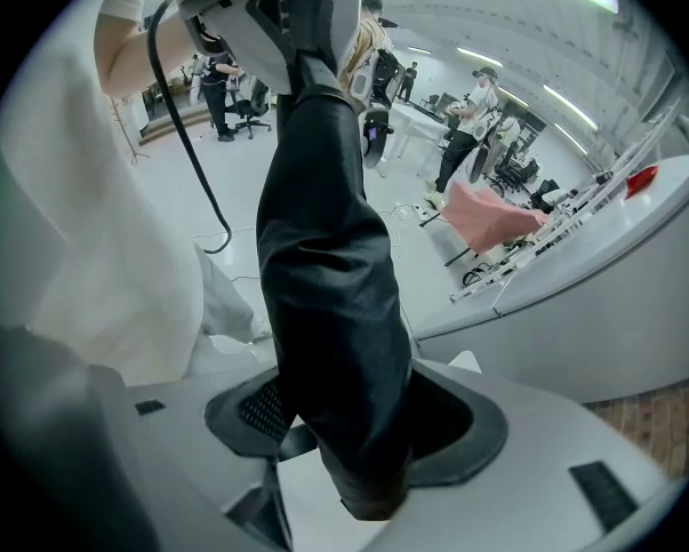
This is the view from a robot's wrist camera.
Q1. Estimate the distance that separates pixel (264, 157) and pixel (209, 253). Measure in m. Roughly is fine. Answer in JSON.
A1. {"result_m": 1.4}

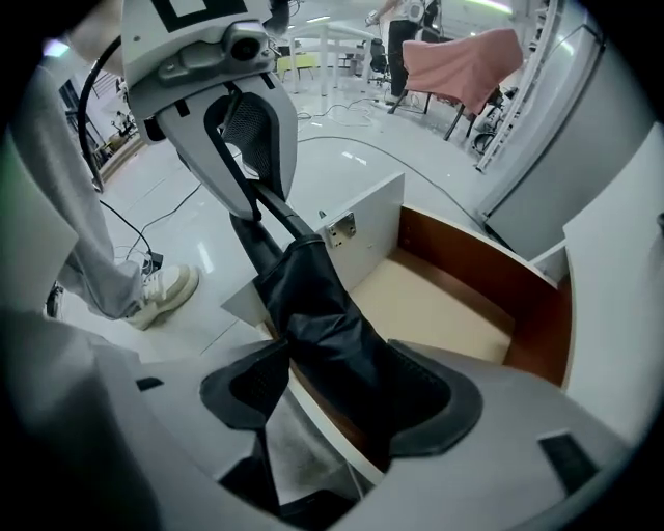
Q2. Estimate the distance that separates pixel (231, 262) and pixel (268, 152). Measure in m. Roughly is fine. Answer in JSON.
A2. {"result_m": 0.3}

